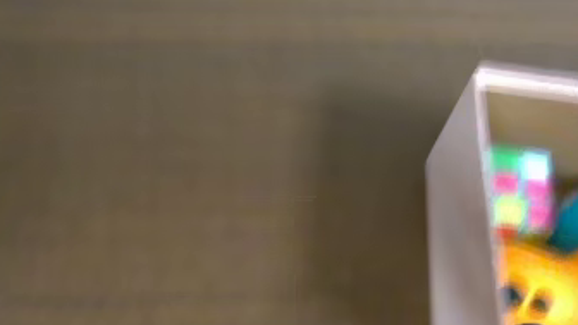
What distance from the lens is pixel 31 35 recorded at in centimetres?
47.6

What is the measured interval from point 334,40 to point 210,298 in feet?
0.86

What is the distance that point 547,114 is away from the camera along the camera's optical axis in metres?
0.37

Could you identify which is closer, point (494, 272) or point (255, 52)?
point (494, 272)

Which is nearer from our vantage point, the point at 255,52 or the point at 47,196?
the point at 47,196

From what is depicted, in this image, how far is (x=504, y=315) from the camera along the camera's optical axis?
267 mm

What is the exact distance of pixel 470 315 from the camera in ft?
0.99

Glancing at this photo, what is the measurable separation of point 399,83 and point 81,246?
0.946ft

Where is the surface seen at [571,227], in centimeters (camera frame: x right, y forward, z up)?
(16.7, 34.4, -3.9)

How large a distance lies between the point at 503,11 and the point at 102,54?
37.8 cm

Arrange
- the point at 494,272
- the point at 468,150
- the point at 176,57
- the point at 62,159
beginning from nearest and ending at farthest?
the point at 494,272 < the point at 468,150 < the point at 62,159 < the point at 176,57

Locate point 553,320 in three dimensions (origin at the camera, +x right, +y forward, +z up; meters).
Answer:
(0.138, 0.304, -0.083)

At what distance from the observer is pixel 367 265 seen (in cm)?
38.4

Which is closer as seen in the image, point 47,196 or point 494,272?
point 494,272

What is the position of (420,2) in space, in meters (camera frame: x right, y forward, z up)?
(0.125, 0.547, 0.154)

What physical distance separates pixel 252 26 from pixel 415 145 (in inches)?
7.17

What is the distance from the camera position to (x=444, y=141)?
39.7cm

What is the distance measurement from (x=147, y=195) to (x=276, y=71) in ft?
0.52

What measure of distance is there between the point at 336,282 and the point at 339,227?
4.2 cm

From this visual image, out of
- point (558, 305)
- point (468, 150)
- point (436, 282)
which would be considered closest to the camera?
point (558, 305)

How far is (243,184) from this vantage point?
1.346ft

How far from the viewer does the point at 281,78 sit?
475 millimetres

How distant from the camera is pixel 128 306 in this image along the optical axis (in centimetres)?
35.0
